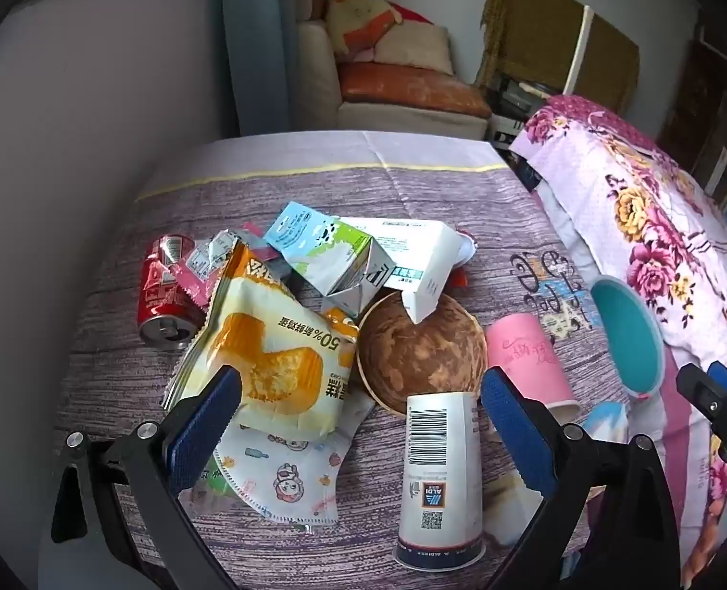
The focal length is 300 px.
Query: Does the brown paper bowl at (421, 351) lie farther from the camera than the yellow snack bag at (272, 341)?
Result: yes
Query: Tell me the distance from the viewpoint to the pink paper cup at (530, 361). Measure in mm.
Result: It's roughly 178 mm from the lens.
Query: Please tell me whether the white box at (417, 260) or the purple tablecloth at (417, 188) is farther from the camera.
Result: The purple tablecloth is further.
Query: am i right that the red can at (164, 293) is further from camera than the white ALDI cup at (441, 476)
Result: yes
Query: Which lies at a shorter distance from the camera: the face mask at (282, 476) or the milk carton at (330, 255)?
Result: The face mask, by the look of it.
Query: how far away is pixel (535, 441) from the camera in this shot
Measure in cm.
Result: The camera is 6.6 cm from pixel (535, 441).
